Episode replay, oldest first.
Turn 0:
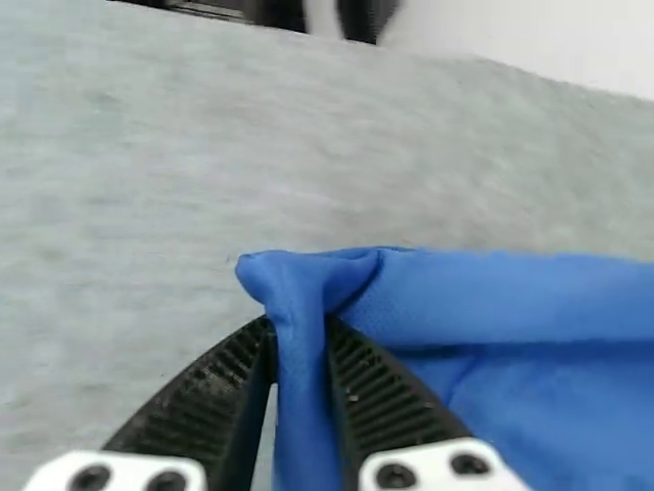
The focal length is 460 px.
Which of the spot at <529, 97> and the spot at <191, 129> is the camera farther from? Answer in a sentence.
My answer is the spot at <529, 97>.
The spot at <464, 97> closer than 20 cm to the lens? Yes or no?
no
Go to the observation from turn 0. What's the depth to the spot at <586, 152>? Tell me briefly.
About 39.7 cm.
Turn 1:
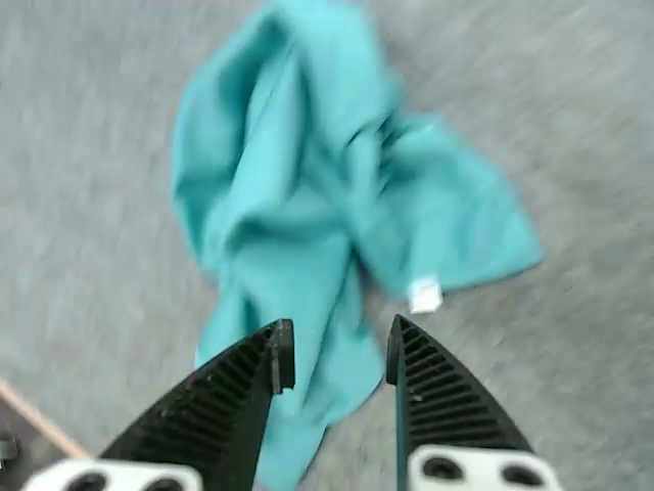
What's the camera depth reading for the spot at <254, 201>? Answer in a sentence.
I'd estimate 25.3 cm.
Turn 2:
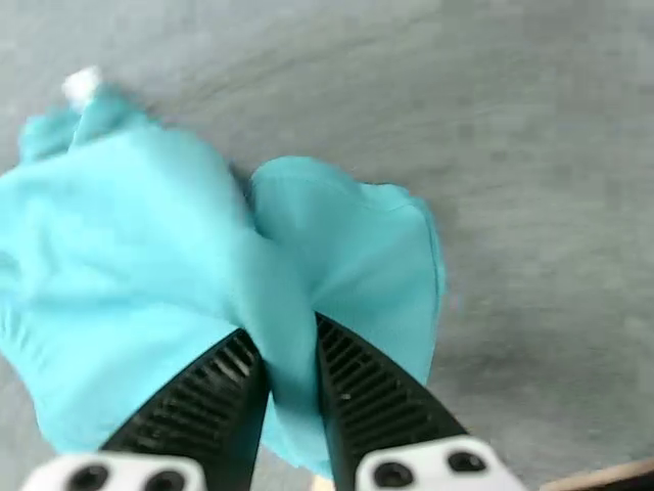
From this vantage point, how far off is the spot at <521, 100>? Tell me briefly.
Around 22.7 cm.
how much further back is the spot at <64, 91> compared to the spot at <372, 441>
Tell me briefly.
17.3 cm behind.
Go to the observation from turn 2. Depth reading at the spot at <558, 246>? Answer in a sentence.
It's 23.6 cm away.
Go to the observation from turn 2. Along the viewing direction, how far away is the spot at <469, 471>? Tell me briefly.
Close to 7.4 cm.
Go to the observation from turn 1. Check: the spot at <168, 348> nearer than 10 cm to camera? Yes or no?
no
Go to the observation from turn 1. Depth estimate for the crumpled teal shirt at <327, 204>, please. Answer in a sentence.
It's about 25.2 cm away.
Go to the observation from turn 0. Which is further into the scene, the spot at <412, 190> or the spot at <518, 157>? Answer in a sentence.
The spot at <518, 157> is more distant.
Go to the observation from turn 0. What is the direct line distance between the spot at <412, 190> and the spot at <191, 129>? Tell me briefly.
Just about 14.7 cm.
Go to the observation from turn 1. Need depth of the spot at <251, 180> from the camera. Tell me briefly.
Looks like 25.1 cm.
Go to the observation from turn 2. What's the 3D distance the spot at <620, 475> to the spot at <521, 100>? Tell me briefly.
20.5 cm or so.
